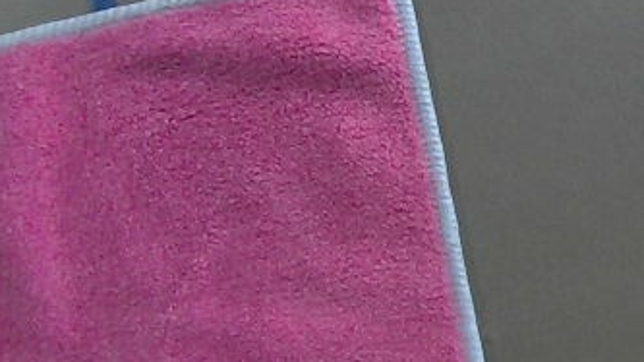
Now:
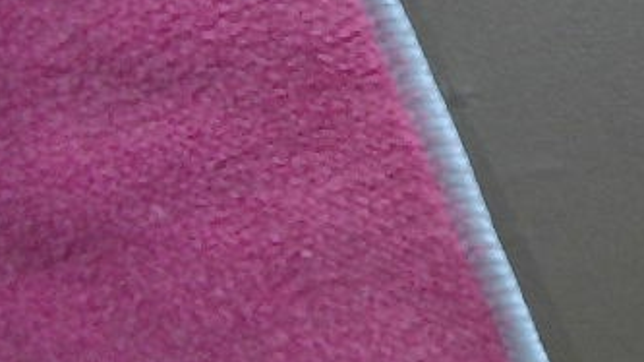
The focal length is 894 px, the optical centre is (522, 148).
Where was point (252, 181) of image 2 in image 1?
[373, 360]
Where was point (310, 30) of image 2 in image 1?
[418, 289]
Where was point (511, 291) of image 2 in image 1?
out of view
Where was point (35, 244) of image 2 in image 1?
out of view
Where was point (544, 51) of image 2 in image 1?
[539, 327]
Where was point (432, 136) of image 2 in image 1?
[470, 360]
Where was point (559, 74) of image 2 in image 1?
[545, 342]
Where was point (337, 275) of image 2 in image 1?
out of view
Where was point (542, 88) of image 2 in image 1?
[534, 347]
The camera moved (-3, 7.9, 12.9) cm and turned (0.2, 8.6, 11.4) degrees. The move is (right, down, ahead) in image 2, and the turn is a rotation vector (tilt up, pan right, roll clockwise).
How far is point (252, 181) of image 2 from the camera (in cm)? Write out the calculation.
Same point in image 1: (373, 360)
Lens distortion: small
Without the rotation = (373, 360) rotated by (-0.2, -8.6, -11.4) degrees = (279, 410)
Disparity in y = 410 − 181 = 229 px
Pixels from centre = 410 − 148 = 262 px
Depth = (focal length × move down − pixels from centre × move ahead) ÷ disparity = (894 × 7.9 − 262 × 12.9) ÷ 229 = (7062.6 − 3379.8) ÷ 229 = 3682.8 ÷ 229 = 16.1 cm
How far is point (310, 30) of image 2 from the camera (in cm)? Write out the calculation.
Same point in image 1: (418, 289)
Lens distortion: small
Without the rotation = (418, 289) rotated by (-0.2, -8.6, -11.4) degrees = (311, 328)
Disparity in y = 328 − 30 = 298 px
Pixels from centre = 328 − 148 = 180 px
Depth = (focal length × move down − pixels from centre × move ahead) ÷ disparity = (894 × 7.9 − 180 × 12.9) ÷ 298 = (7062.6 − 2322) ÷ 298 = 4740.6 ÷ 298 = 15.9 cm
